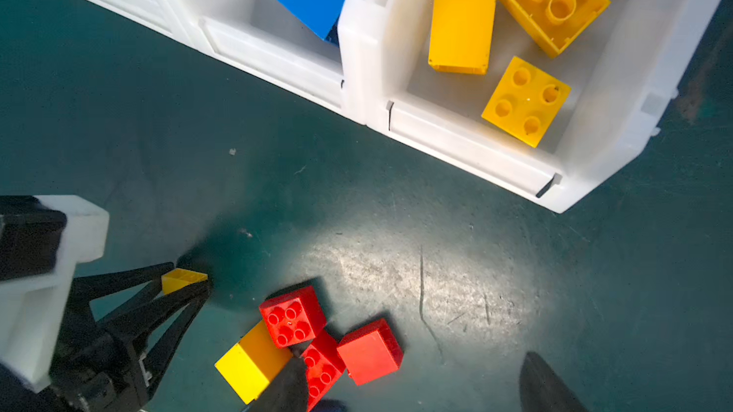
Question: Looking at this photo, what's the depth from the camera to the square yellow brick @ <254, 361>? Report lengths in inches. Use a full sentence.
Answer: The camera sees the square yellow brick @ <254, 361> at a depth of 9.7 in.

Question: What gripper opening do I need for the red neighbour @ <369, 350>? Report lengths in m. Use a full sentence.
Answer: From the image, the width of the red neighbour @ <369, 350> is estimated at 0.042 m.

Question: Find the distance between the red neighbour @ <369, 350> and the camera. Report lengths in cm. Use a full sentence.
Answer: The distance from the camera to the red neighbour @ <369, 350> is 24.2 cm.

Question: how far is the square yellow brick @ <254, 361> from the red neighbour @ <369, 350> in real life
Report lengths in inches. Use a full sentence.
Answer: The distance separating the red neighbour @ <369, 350> and the square yellow brick @ <254, 361> is roughly 3.4 in.

